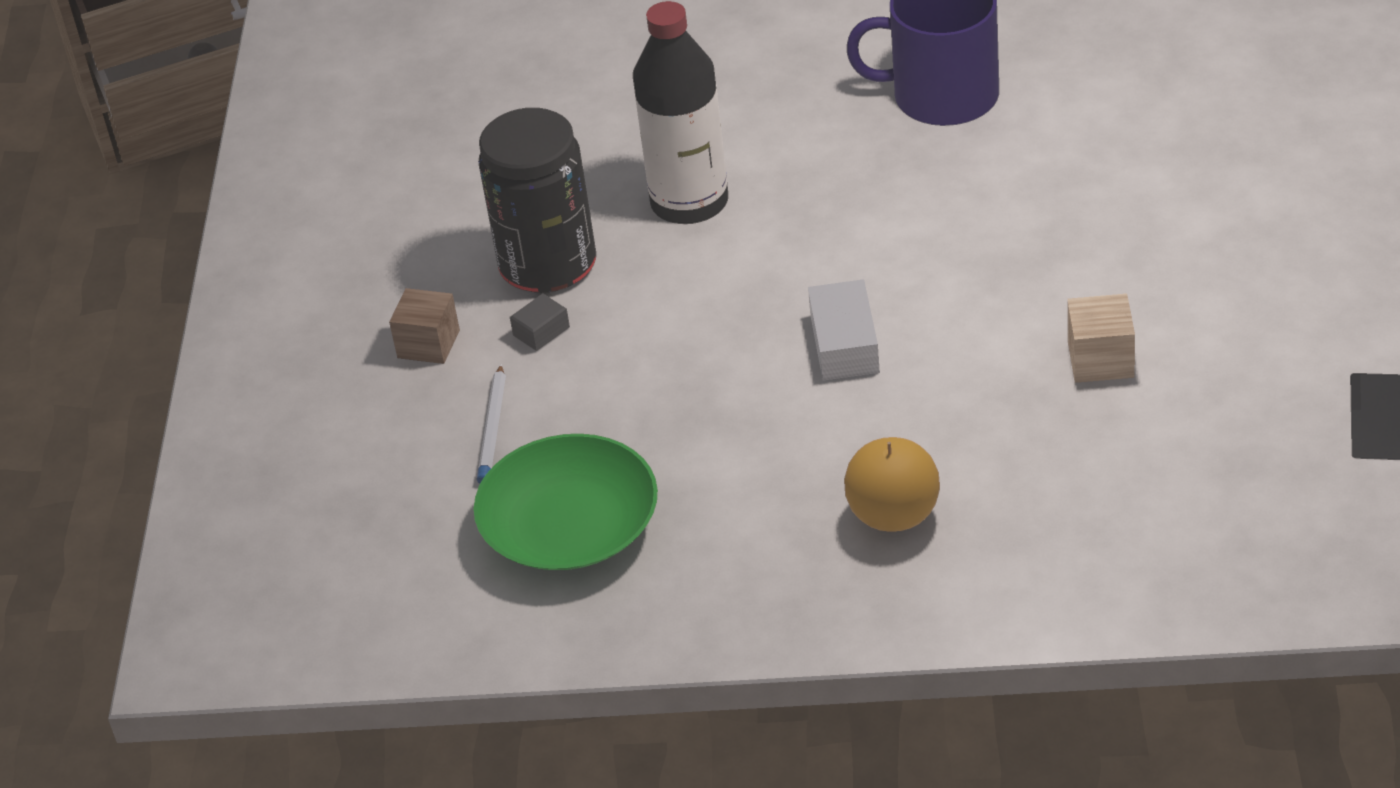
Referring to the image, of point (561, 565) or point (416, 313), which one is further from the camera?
point (416, 313)

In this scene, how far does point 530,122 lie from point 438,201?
176mm

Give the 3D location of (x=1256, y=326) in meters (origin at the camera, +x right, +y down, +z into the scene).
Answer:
(0.412, -0.050, 2.165)

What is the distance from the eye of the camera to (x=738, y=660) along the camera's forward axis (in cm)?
198.1

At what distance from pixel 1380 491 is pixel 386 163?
855 mm

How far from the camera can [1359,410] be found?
2093mm

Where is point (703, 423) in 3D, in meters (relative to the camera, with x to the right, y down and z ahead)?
(0.003, 0.022, 2.147)

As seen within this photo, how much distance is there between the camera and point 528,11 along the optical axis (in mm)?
2527

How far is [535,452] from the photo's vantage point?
2112 mm

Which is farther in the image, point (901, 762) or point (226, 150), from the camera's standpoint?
point (901, 762)

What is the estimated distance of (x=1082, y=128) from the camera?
2.346 metres

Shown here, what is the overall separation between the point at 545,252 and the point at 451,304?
0.269ft

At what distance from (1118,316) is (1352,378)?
175 millimetres

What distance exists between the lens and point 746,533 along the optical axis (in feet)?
6.771

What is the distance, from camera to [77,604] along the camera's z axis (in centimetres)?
333.5

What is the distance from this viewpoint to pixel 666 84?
7.270 ft

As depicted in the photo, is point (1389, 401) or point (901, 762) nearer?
point (1389, 401)

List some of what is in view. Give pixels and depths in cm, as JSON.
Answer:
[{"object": "block", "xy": [424, 326], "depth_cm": 219.4}, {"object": "pencil", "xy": [491, 423], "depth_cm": 215.4}]
